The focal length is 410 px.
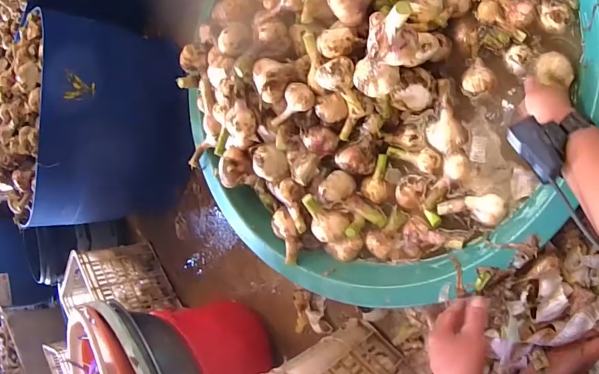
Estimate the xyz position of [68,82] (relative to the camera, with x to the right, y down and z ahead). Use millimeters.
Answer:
(-553, -209, 829)

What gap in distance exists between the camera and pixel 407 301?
549 millimetres

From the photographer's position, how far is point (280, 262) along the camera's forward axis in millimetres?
663

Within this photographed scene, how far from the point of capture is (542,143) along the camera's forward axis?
13.58 inches

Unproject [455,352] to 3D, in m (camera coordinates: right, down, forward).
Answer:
(0.157, 0.187, 0.399)

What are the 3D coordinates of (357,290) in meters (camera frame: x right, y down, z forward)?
(0.079, 0.151, 0.579)

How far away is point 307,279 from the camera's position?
2.075 ft

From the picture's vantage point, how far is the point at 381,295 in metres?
0.562

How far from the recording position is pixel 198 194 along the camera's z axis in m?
1.134

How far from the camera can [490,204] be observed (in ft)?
1.678

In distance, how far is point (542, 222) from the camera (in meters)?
0.422

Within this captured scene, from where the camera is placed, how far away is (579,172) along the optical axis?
313mm
